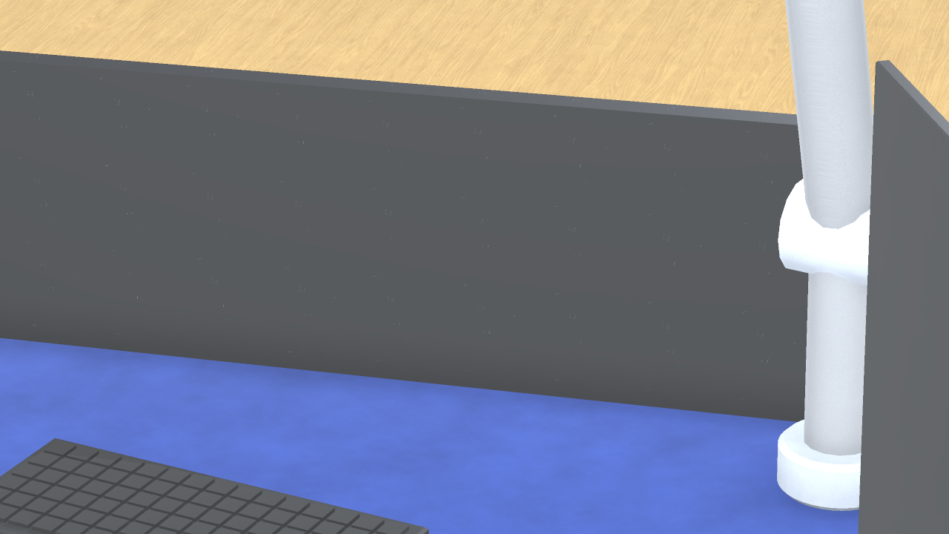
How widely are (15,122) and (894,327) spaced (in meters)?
0.874

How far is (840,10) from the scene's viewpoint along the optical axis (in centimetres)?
192.1

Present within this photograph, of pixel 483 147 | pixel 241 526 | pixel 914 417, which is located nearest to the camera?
pixel 914 417

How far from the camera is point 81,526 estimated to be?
2.050 metres

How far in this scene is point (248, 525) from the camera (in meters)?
2.047

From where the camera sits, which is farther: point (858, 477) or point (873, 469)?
point (858, 477)

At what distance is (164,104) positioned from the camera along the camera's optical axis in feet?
7.374

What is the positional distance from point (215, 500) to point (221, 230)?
26.9 cm

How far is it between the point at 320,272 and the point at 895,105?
29.73 inches

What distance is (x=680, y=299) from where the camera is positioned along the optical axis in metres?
2.198

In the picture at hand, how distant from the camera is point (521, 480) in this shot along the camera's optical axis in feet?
7.006

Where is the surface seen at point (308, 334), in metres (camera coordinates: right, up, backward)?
(-0.123, -0.050, -2.291)

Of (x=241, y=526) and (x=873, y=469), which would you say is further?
(x=241, y=526)

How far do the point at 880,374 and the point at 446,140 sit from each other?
23.73 inches

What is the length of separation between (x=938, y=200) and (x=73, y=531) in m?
0.736

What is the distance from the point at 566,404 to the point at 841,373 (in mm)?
256

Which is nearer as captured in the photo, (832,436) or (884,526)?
(884,526)

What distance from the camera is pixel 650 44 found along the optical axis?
16.967ft

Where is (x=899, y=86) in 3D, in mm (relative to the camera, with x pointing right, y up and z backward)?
(218, 93, -1587)

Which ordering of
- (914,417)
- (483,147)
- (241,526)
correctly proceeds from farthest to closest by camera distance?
1. (483,147)
2. (241,526)
3. (914,417)

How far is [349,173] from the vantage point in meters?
2.229

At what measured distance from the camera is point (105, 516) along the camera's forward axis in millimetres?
2069

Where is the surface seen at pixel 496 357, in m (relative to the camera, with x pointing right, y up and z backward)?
(0.016, -0.066, -2.256)
